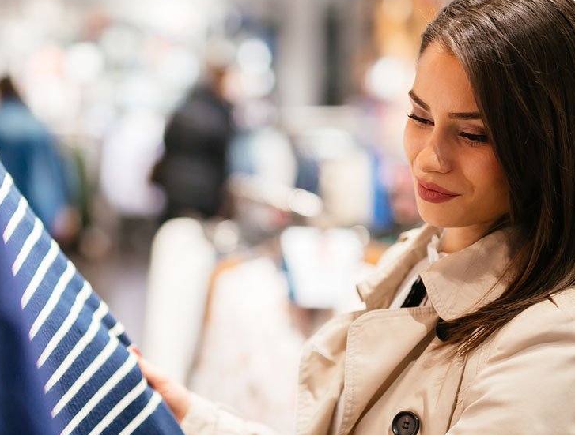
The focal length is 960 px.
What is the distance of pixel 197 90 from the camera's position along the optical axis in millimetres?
5836

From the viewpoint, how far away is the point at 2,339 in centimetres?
57

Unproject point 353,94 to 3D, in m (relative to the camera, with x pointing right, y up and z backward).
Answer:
(0.70, 1.31, -10.19)

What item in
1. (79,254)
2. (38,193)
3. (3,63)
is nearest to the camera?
(38,193)

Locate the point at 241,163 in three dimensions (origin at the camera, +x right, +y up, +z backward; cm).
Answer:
(-32, 37, -663)

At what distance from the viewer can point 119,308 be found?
6.73 metres

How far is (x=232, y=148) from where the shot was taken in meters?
6.53

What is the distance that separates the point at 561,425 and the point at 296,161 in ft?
17.8

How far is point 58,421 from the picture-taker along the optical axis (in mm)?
909

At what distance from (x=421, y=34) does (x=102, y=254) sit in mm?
7868

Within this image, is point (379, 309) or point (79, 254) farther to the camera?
point (79, 254)

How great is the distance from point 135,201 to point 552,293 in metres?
8.23

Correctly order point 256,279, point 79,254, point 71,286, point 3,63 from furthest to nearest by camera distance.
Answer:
point 3,63 → point 79,254 → point 256,279 → point 71,286

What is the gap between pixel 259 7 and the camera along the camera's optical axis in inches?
439

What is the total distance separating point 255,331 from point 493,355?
1531 mm

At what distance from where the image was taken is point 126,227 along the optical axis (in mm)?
9738

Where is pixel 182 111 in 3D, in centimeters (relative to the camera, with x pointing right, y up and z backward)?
(-64, 64, -578)

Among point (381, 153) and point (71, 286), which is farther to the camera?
point (381, 153)

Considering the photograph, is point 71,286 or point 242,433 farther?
point 242,433

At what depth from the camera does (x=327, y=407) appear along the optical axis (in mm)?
1185

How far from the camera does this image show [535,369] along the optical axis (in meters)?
0.96

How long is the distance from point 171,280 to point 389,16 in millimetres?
6226

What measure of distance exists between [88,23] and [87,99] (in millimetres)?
854
